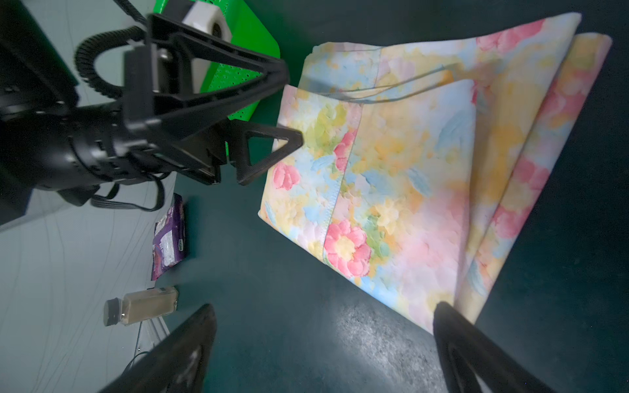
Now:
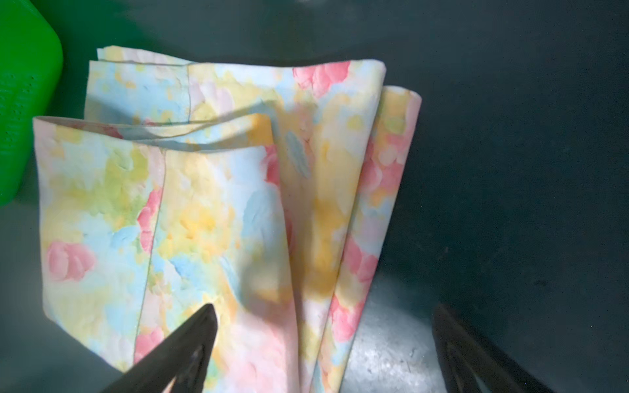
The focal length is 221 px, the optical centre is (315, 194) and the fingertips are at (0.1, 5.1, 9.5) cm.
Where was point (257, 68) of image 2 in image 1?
[442, 42]
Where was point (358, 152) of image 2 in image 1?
[545, 84]
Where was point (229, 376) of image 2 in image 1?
[401, 254]
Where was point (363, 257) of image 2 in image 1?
[536, 170]
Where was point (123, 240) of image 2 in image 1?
[321, 165]
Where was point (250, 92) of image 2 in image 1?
[432, 61]
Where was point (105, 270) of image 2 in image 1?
[306, 184]
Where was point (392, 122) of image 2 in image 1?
[580, 61]
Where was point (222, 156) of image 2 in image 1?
[432, 92]
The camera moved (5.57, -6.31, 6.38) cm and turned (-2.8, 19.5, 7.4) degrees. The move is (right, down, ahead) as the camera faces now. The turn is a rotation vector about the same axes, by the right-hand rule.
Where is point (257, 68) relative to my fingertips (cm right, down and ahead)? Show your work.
Match in image 1: (442, 42)
Lens distortion: small
With the camera's turn undone = (442, 42) rotated by (2.8, -19.5, -7.4) degrees = (339, 34)
Parallax in x = 339 - 257 = 82 px
Pixels from centre = 339 - 315 = 24 px
Depth = (focal length * move right - pixels from centre * move ahead) / parallax = (221 * 5.57 - 24 * 6.38) / 82 = (1230.97 - 153.12) / 82 = 1077.85 / 82 = 13.1 cm
Right of the camera ≈ -3.5 cm
Down from the camera ≈ -6.9 cm
Offset = (right, down, depth) - fingertips = (-3.5, -6.9, 13.1) - (0.1, 5.1, 9.5) = (-3.6, -12.0, 3.6) cm
If I closed now, would that point be between the fingertips? no
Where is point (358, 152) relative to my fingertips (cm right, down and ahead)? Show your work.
Match in image 1: (545, 84)
Lens distortion: small, but non-square pixels can throw off triangulation
Estimated depth ≈ 10.9 cm
Right of the camera ≈ 2.1 cm
Down from the camera ≈ -1.9 cm
Offset = (right, down, depth) - fingertips = (2.1, -1.9, 10.9) - (0.1, 5.1, 9.5) = (2.0, -7.0, 1.4) cm
If I closed now, would that point be between the fingertips? no
